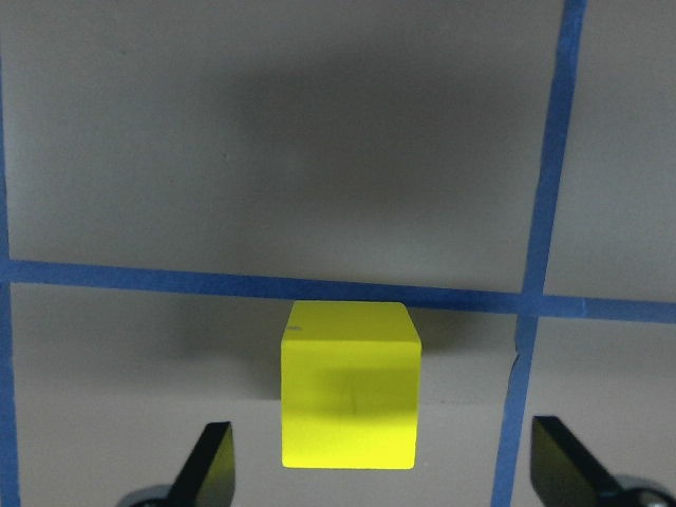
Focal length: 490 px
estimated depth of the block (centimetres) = 16
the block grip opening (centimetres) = 5
